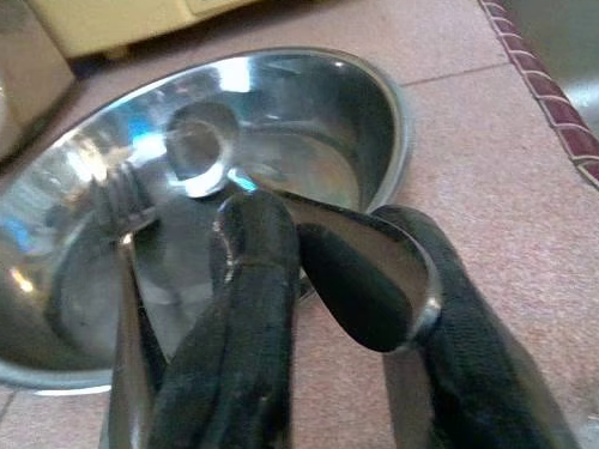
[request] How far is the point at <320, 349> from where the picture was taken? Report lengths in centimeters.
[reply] 13.0 centimeters.
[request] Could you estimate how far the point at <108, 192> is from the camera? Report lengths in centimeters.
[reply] 21.2 centimeters.
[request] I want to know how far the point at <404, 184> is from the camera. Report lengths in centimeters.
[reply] 17.6 centimeters.
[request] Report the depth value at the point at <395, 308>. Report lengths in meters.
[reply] 0.068 meters.
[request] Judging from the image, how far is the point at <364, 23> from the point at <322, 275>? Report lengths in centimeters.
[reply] 23.6 centimeters.
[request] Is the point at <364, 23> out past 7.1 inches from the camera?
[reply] Yep.
